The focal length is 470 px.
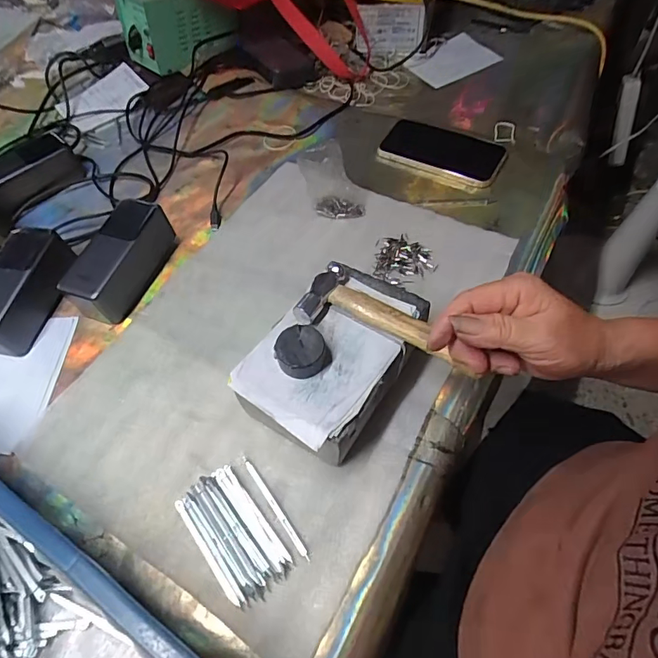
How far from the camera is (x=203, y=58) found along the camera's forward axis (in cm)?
66.6

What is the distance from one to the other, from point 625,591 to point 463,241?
33.8 centimetres

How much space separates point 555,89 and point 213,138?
19.10 inches

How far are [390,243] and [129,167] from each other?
0.36 m

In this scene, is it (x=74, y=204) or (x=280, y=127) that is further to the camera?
(x=280, y=127)

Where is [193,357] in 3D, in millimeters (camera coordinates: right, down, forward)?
(-133, 27, 451)

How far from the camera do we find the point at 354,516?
14.61 inches

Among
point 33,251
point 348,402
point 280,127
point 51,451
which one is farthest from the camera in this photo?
point 280,127

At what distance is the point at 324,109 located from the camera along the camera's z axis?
25.31 inches

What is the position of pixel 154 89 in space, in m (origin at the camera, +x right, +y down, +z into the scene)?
(-0.254, -0.347, 0.659)

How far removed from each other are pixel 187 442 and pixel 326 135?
422 mm

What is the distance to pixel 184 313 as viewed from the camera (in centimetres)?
48.0

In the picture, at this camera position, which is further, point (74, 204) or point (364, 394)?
point (74, 204)

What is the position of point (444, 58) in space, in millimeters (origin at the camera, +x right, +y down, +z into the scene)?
(168, -394, 681)

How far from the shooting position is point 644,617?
0.763 feet

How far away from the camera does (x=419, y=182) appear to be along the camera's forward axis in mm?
563

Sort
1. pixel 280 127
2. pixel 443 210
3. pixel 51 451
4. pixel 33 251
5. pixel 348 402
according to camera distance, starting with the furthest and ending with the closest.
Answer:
pixel 280 127
pixel 443 210
pixel 33 251
pixel 51 451
pixel 348 402

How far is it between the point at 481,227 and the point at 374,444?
0.27 metres

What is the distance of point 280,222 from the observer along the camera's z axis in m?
0.55

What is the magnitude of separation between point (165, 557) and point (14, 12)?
3.342 ft

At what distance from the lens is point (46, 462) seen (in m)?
0.40

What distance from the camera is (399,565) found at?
1.198ft

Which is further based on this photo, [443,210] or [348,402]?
[443,210]
